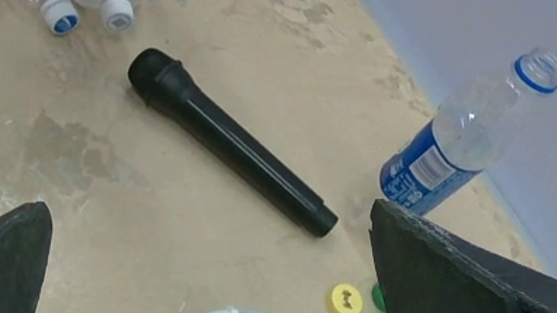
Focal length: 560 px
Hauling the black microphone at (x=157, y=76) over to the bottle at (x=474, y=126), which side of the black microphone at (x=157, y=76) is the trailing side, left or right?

Left

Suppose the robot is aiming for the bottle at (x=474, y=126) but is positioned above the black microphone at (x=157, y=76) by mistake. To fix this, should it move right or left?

Right

